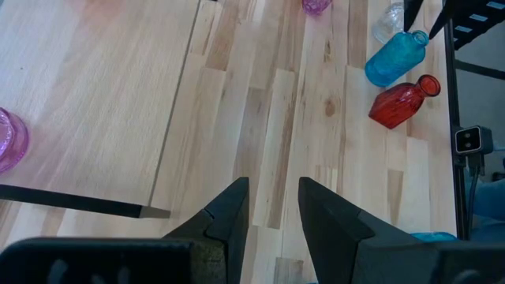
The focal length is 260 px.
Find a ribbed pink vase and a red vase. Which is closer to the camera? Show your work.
Ribbed pink vase: pixel (14, 139), depth ≈ 22.4 cm
Red vase: pixel (398, 102), depth ≈ 42.3 cm
Comparison: 22.4 < 42.3
Closer: ribbed pink vase
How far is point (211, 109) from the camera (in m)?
0.433
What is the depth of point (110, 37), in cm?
28.0
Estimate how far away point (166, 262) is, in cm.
3.5
